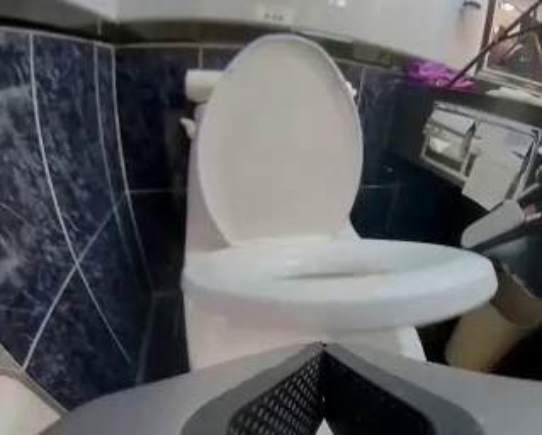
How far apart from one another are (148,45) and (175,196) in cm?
42.7

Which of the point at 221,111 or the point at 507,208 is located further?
the point at 221,111

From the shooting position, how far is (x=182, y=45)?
22.97 inches

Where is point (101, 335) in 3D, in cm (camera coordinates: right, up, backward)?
(-38.0, -25.4, -50.4)

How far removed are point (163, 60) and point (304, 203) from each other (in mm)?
515

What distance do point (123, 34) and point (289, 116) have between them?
1.615 ft

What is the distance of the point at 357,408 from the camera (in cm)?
7.6

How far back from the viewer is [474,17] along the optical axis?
58.2 cm

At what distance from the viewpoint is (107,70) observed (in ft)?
1.807

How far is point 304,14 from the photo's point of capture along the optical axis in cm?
57.7

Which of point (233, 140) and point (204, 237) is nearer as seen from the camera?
point (233, 140)

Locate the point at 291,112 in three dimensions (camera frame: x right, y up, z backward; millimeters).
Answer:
(38, 218, -512)

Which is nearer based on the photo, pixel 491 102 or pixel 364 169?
pixel 491 102

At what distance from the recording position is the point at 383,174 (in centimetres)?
85.4

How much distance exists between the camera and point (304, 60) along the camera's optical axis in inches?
18.94

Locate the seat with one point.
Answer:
(342, 277)

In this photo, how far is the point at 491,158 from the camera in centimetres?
40.4

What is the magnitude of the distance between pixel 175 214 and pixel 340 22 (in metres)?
0.752
